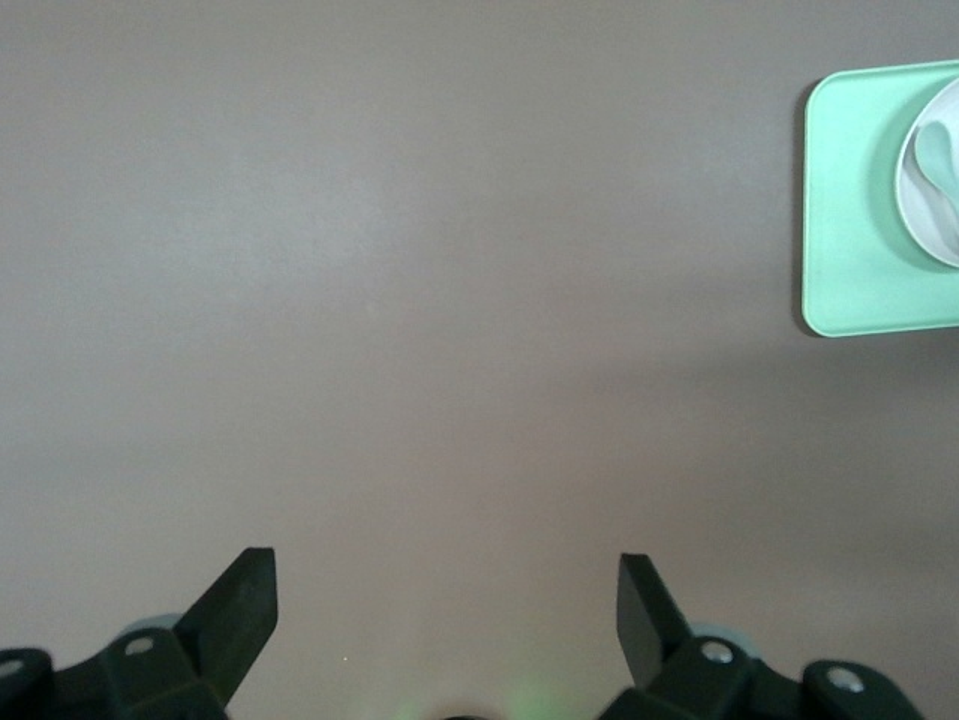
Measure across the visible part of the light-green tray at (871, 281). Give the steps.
Actual size ~ 26.8 cm
Edges: (880, 68), (880, 332)
Apparent size = 332 - 68 = 264 px
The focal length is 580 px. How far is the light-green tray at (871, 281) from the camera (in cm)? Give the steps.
Depth = focal length * actual size / apparent size = 580 * 26.8 / 264 = 58.9 cm
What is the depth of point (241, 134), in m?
0.594
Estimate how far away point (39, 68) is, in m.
0.582
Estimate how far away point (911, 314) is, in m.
0.624
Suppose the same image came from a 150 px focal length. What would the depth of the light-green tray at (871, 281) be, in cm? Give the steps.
Depth = focal length * actual size / apparent size = 150 * 26.8 / 264 = 15.2 cm
